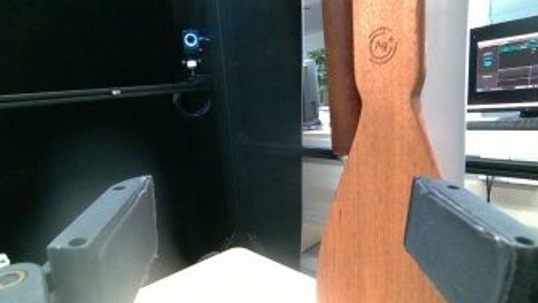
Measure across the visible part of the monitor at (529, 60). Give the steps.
True size ≈ 35.2 cm
Opposite edges: (529, 18), (529, 112)
Size in the image = 112 - 18 = 94 px
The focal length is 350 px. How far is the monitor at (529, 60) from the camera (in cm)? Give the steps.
Depth = focal length * true size / size in the image = 350 * 35.2 / 94 = 131.1 cm
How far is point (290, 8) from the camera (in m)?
1.28
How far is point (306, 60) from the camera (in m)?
2.12
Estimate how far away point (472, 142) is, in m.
1.22
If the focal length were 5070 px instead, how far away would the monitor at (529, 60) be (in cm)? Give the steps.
Depth = focal length * true size / size in the image = 5070 * 35.2 / 94 = 1898.6 cm
